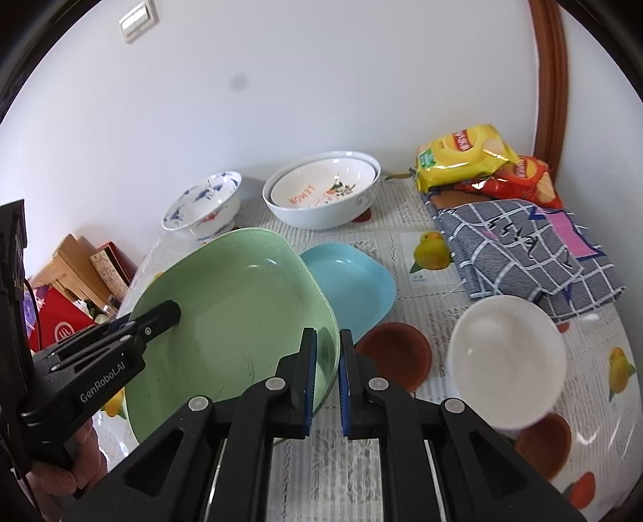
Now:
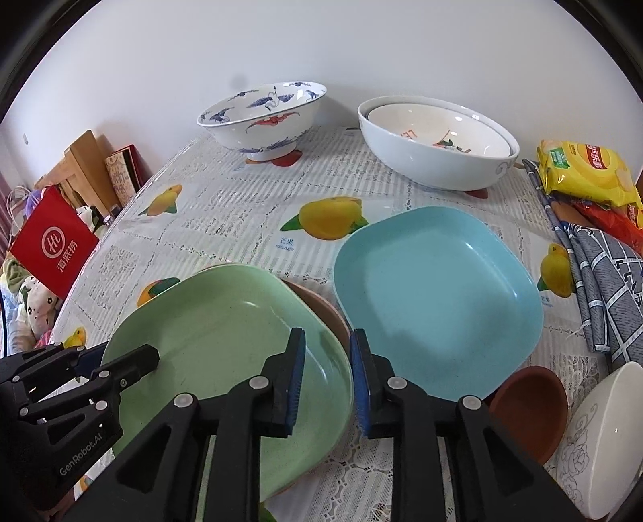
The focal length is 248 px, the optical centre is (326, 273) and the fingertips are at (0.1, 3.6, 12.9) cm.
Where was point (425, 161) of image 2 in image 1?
[310, 217]
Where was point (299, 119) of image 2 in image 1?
[228, 210]
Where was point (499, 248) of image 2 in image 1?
[360, 255]
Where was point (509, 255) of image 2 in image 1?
[367, 257]
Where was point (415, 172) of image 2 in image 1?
[309, 224]
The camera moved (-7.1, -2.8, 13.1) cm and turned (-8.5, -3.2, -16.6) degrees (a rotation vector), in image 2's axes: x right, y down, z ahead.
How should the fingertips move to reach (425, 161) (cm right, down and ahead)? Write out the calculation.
Same point in image 1: (310, 217)
Lens distortion: too large to triangulate
Depth by eye ≈ 19.5 cm
Right of the camera ≈ 9.0 cm
Down from the camera ≈ -10.2 cm
From the fingertips = (right, down, depth) − fingertips = (9.0, -10.2, 19.5) − (0.1, 3.6, 12.9) = (8.9, -13.8, 6.6) cm
Between the fingers? no
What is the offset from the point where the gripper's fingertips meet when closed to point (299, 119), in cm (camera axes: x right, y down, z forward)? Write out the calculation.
Same point in image 1: (228, 210)
Lens distortion: too large to triangulate
Depth by eye ≈ 24.8 cm
Right of the camera ≈ -3.2 cm
Down from the camera ≈ -18.0 cm
From the fingertips = (right, down, depth) − fingertips = (-3.2, -18.0, 24.8) − (0.1, 3.6, 12.9) = (-3.3, -21.6, 11.9) cm
Between the fingers? no
